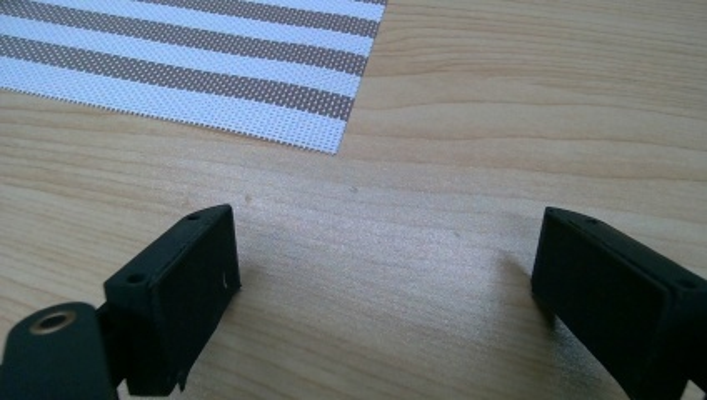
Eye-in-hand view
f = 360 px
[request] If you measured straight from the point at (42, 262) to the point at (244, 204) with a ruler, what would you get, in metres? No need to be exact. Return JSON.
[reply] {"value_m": 0.06}
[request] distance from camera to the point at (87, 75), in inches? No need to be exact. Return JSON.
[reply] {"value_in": 6}
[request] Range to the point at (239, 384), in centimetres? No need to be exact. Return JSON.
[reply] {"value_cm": 9}
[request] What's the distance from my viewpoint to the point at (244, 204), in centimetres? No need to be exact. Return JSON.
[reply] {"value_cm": 11}
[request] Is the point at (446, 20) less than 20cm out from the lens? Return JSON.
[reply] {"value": true}
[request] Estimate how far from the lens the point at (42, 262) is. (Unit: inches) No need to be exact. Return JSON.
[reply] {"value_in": 4}
